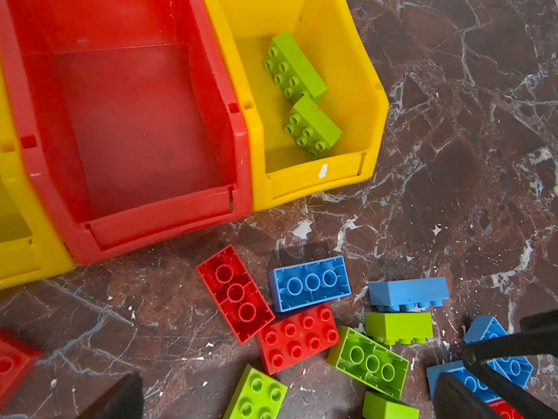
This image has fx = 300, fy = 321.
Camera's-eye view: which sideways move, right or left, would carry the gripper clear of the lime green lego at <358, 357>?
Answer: left
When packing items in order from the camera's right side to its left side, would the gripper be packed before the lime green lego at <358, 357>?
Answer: no
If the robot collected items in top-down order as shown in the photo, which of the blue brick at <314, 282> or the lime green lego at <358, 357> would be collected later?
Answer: the lime green lego
